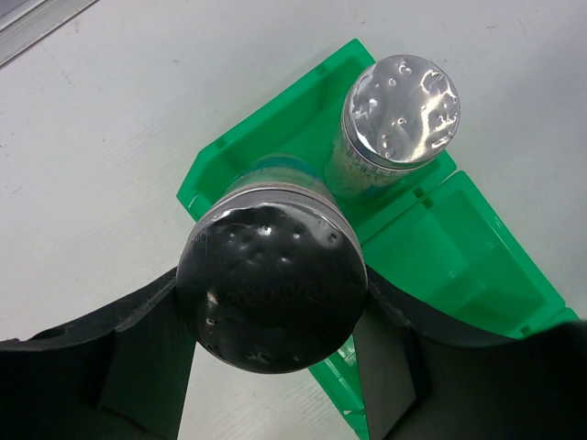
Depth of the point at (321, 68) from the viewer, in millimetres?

~253 mm

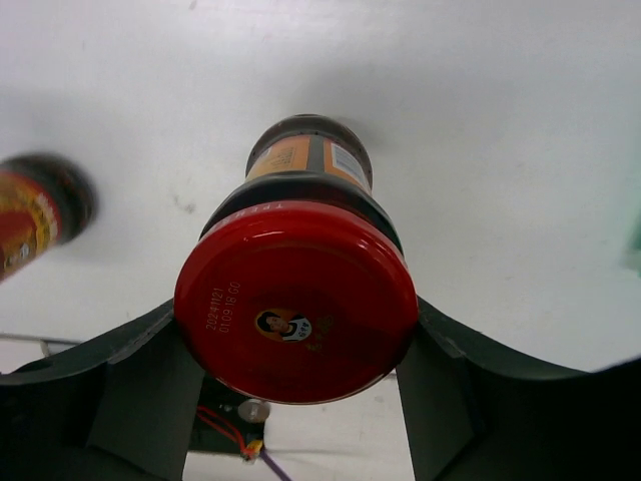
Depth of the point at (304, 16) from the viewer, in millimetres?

~228 mm

